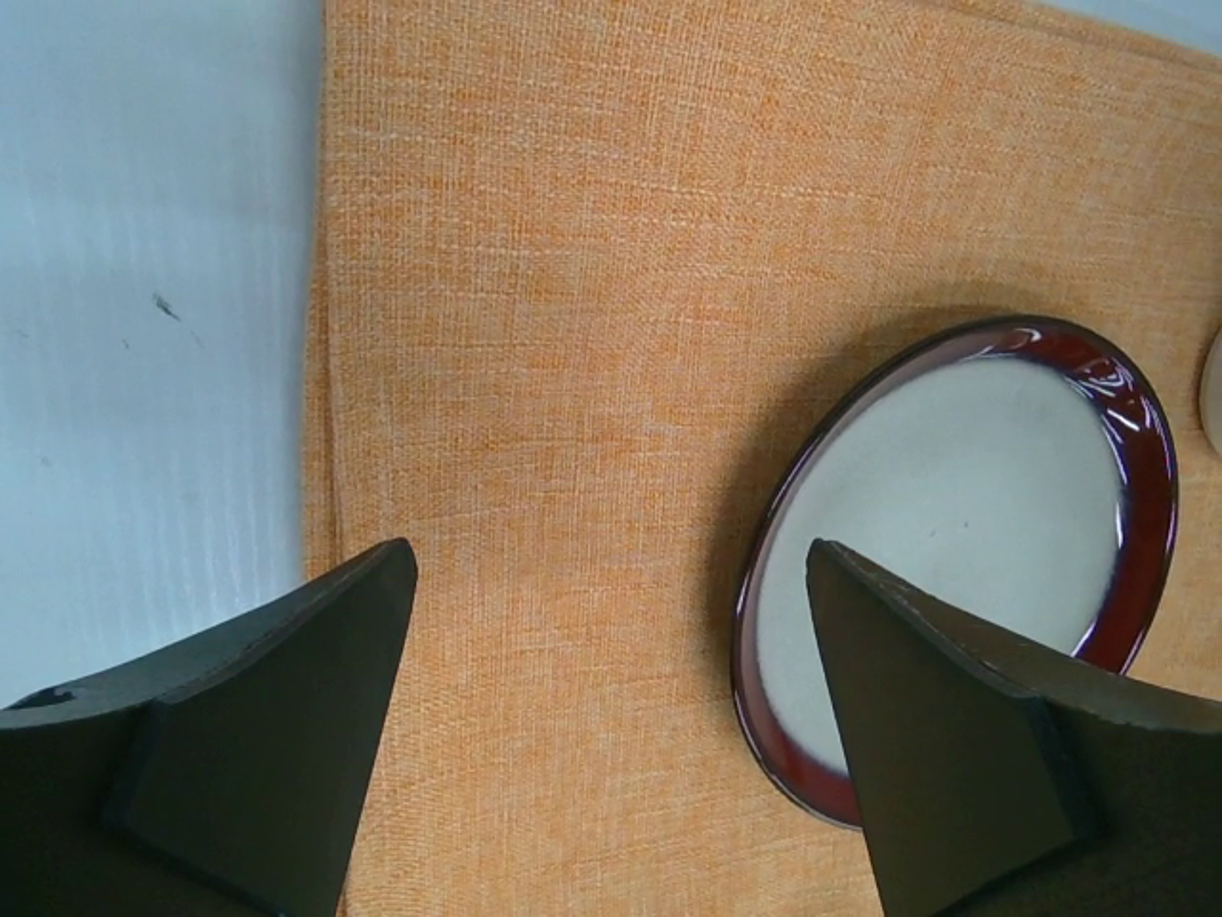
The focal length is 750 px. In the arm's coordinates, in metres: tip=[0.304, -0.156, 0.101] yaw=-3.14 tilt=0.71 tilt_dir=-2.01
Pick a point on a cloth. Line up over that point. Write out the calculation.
Cloth: at (625, 234)
Where the gripper would land: (518, 464)
Error right in the image ≈ 0.031 m
Error up in the image ≈ 0.065 m
Image right, in the arm's axes = (cos(yaw), sin(yaw)) = (cos(-3.14), sin(-3.14)) = (-1.000, -0.002)
Image up, in the arm's axes = (-sin(yaw), cos(yaw)) = (0.002, -1.000)
Move = error right × image right + error up × image up = 0.031 × (-1.000, -0.002) + 0.065 × (0.002, -1.000) = (-0.031, -0.065) m
Target = tip + move = (0.304, -0.156) + (-0.031, -0.065) = (0.273, -0.221) m
Distance to move = √((-0.031)² + (-0.065)²) = 0.072 m
Already lined up (within 0.02 m)? 0.072 ≥ 0.02, so no
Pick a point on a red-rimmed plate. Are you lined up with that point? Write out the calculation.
Red-rimmed plate: at (995, 467)
Where the gripper would land: (518, 464)
Error right in the image ≈ 0.181 m
Error up in the image ≈ -0.015 m
Image right, in the arm's axes = (cos(yaw), sin(yaw)) = (cos(-3.14), sin(-3.14)) = (-1.000, -0.002)
Image up, in the arm's axes = (-sin(yaw), cos(yaw)) = (0.002, -1.000)
Move = error right × image right + error up × image up = 0.181 × (-1.000, -0.002) + (-0.015) × (0.002, -1.000) = (-0.181, 0.015) m
Target = tip + move = (0.304, -0.156) + (-0.181, 0.015) = (0.123, -0.141) m
Distance to move = √((-0.181)² + 0.015²) = 0.182 m
Lined up (within 0.02 m)? 0.182 ≥ 0.02, so no
